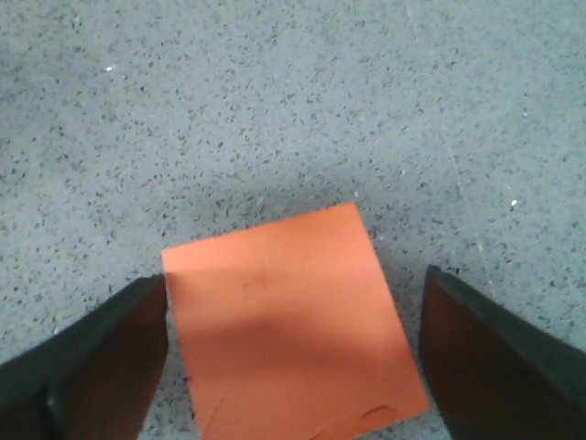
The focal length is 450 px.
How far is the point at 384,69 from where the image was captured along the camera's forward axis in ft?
0.758

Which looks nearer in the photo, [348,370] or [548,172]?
[348,370]

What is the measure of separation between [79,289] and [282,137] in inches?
4.23

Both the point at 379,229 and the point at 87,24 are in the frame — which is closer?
the point at 379,229

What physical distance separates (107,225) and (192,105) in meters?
0.067

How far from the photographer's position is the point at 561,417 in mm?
65

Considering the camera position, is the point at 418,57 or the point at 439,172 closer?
the point at 439,172

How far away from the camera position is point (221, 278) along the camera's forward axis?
125mm

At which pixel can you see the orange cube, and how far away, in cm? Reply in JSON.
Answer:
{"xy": [291, 318], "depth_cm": 12.3}

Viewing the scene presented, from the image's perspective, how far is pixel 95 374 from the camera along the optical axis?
0.077m

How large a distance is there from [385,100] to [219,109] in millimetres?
82

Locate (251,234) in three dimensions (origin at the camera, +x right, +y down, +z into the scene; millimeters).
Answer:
(-12, 10, 131)

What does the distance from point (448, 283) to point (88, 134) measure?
16.7 centimetres

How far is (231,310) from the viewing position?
0.401 ft

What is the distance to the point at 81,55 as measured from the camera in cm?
21.5

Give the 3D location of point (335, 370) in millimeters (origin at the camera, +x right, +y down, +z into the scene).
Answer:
(11, 45, 120)

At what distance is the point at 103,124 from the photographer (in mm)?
204

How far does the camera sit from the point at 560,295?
19.9 centimetres
